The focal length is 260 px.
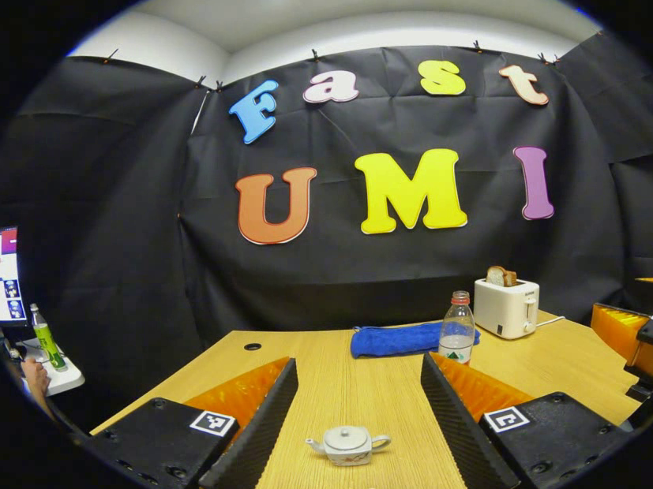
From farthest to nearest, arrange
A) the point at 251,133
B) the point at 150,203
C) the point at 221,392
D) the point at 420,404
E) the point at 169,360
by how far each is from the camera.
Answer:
the point at 251,133
the point at 150,203
the point at 169,360
the point at 420,404
the point at 221,392

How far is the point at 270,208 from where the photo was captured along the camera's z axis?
85.0cm

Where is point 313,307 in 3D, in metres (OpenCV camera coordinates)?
(-0.046, 0.229, 0.781)

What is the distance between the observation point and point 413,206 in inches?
28.92

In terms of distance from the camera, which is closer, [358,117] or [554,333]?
[554,333]

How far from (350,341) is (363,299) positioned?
154 mm

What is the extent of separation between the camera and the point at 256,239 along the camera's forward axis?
841mm

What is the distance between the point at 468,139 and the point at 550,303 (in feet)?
2.379

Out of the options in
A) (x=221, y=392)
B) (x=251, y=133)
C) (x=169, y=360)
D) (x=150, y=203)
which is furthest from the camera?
(x=251, y=133)

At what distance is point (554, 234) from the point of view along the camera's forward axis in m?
0.608

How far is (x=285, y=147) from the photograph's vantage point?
34.83 inches

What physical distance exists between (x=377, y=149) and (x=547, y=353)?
2.767 feet

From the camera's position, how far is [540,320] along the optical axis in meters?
0.538

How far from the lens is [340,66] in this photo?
874 mm

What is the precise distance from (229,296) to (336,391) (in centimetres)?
59.7

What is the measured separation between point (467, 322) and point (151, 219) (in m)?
1.028

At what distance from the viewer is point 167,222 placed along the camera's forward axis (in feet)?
2.787

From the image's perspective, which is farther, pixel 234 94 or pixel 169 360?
pixel 234 94

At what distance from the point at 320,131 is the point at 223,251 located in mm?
604

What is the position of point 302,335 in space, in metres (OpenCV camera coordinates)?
(-0.082, 0.319, 0.735)

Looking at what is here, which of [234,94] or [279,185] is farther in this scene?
[234,94]

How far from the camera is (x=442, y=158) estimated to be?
0.722 metres

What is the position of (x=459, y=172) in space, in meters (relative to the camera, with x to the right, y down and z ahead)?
(0.423, -0.274, 0.706)
